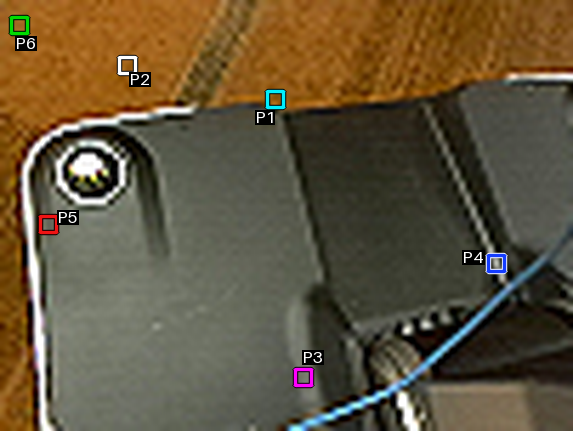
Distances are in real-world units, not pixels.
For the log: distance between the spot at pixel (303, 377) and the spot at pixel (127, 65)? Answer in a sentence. My estimate is 564 mm.
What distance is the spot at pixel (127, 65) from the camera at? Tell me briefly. 776 mm from the camera.
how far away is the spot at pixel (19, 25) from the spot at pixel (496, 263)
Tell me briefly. Close to 718 mm.
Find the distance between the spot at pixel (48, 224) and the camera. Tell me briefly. Approximately 429 mm.
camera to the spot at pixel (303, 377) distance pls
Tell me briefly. Roughly 406 mm.
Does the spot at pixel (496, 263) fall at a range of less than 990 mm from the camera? Yep.
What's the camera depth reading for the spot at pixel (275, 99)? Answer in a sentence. I'd estimate 792 mm.
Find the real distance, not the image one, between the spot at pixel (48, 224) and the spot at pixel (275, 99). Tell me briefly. Close to 443 mm.
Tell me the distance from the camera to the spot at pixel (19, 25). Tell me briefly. About 767 mm.
